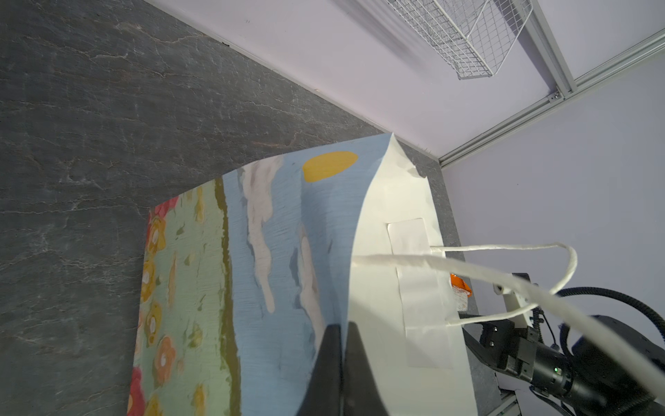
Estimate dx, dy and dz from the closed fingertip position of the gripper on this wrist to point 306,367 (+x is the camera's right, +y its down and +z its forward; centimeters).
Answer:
(-1.3, 1.5, 0.7)

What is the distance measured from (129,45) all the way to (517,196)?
3.184 ft

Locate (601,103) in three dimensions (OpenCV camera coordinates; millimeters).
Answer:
(702, -252, 617)

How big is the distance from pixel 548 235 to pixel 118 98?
38.73 inches

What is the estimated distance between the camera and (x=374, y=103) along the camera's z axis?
65.5cm

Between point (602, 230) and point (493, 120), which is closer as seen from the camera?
point (602, 230)

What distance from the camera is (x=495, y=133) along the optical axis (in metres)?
0.788

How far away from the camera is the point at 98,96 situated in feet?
0.991

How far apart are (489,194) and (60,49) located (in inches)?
39.56

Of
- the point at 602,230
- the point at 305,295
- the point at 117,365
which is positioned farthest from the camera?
the point at 602,230

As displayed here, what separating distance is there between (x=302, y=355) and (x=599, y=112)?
925 millimetres

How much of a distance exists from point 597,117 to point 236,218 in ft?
3.011

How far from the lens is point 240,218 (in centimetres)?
15.5

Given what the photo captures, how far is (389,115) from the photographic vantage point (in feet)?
2.300

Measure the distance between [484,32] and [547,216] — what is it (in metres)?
0.506

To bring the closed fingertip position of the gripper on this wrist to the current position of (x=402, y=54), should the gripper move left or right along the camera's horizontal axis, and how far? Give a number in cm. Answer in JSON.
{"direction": "right", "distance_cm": 15.4}

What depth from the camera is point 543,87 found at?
668 millimetres

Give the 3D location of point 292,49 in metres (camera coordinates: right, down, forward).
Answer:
(-0.097, -0.316, 0.506)

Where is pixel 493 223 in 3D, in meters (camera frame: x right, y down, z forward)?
(0.511, 0.057, 0.767)

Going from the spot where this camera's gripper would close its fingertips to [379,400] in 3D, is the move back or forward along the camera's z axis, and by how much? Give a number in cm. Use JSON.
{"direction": "back", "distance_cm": 3.2}

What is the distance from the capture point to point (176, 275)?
20.1 centimetres

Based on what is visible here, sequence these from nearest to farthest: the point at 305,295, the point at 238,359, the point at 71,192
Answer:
the point at 305,295, the point at 238,359, the point at 71,192

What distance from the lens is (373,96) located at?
0.636 metres

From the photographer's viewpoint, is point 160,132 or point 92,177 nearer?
point 92,177

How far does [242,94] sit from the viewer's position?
44.2 centimetres

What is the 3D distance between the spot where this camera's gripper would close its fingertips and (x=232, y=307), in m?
0.079

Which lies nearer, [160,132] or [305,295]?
[305,295]
